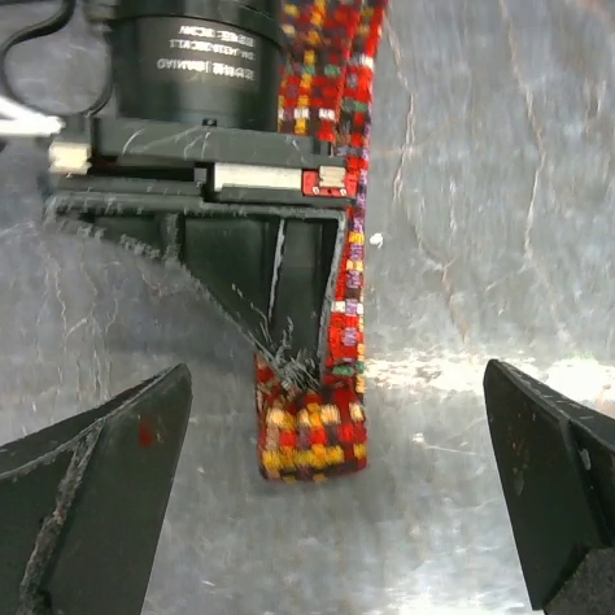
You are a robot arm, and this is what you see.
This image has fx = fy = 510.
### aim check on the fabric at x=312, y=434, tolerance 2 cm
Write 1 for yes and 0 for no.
0

